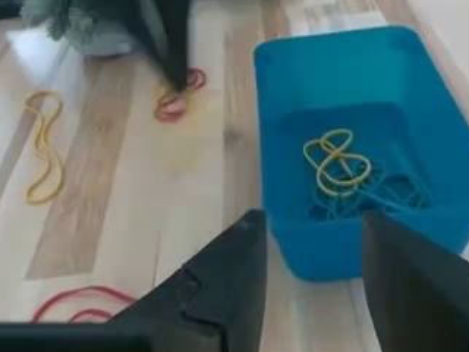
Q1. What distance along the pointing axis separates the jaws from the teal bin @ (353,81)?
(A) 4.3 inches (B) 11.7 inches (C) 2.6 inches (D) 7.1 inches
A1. (B) 11.7 inches

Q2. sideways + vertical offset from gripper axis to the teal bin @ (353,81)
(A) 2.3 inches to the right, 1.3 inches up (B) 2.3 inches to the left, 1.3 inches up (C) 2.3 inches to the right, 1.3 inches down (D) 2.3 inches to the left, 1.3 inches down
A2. (C) 2.3 inches to the right, 1.3 inches down

